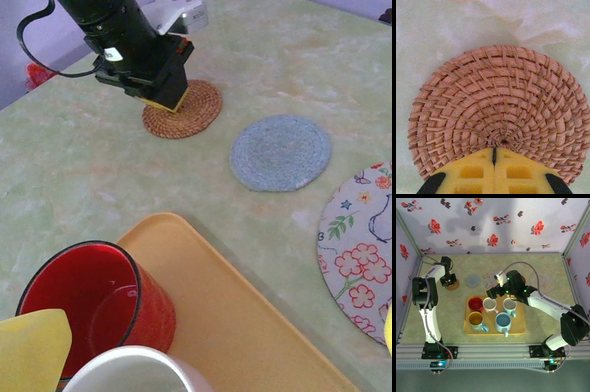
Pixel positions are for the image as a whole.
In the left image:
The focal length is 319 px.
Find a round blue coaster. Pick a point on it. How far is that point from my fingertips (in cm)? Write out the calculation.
Where the fingertips would meet: pixel (227, 320), depth: about 9.3 cm
Round blue coaster: pixel (280, 152), depth: about 34.4 cm
Ahead = object depth - fingertip depth = 34.4 - 9.3 = 25.1 cm
Right of the fingertips: about 6.2 cm
Down from the fingertips: about -8.4 cm
Distance = sqrt(ahead^2 + right^2 + down^2) = sqrt(25.1^2 + 6.2^2 + (-8.4)^2) = 27.2 cm
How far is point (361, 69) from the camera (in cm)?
39.6
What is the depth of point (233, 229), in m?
0.311
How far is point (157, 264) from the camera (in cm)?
30.2
